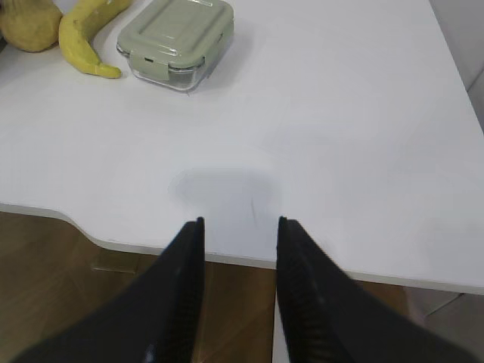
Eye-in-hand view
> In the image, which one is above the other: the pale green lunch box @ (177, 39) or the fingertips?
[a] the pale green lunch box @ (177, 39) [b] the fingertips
a
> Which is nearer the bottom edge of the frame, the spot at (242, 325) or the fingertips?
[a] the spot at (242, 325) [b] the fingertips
a
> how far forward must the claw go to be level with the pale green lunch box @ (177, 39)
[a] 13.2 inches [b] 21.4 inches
a
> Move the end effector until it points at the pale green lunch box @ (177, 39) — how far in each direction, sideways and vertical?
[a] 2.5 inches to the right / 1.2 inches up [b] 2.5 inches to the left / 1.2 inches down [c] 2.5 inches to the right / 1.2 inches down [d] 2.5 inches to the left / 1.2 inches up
d
